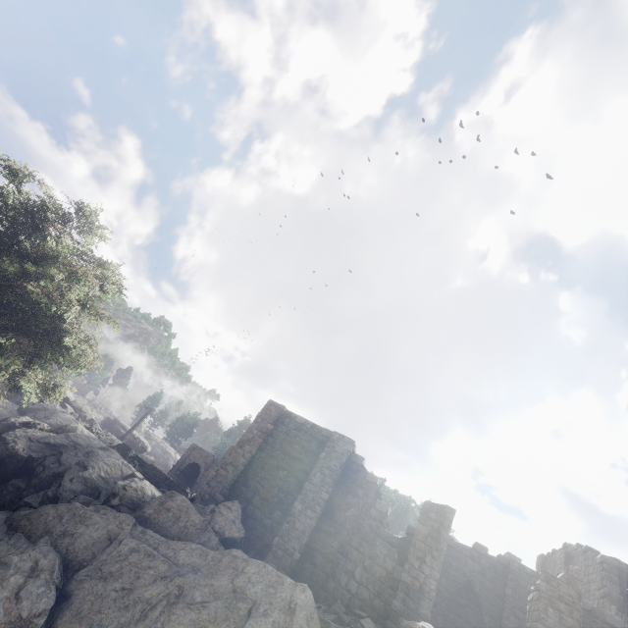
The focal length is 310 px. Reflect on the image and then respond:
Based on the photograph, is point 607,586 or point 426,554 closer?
point 426,554

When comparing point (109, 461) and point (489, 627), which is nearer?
point (489, 627)

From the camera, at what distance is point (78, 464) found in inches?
691

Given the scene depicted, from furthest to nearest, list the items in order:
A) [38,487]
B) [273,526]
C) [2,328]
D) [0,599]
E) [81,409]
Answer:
[81,409], [38,487], [273,526], [2,328], [0,599]

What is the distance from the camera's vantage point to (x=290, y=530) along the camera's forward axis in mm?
14508

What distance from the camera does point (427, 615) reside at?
11.9 m

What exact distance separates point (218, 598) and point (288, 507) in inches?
244

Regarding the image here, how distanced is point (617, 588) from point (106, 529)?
27.4m

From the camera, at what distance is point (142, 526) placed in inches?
525

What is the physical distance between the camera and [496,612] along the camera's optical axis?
15.4 m

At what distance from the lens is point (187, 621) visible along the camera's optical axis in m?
8.95

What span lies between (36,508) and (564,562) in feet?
109

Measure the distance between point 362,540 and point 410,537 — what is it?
19.0 ft

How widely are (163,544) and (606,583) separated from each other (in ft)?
81.4

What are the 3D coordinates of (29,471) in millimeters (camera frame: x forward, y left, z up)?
(17219, 15578, -8636)

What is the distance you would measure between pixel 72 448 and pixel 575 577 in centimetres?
2648

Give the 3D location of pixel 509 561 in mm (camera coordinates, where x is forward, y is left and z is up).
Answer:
(16500, -10287, -13020)

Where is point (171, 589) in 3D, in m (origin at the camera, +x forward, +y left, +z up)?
(9.90, 4.50, -8.68)

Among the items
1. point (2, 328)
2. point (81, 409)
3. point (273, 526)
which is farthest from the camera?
point (81, 409)

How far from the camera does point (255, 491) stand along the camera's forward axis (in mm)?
16219

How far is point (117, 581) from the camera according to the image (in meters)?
10.3

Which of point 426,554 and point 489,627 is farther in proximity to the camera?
point 489,627

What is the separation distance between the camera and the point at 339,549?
46.0ft
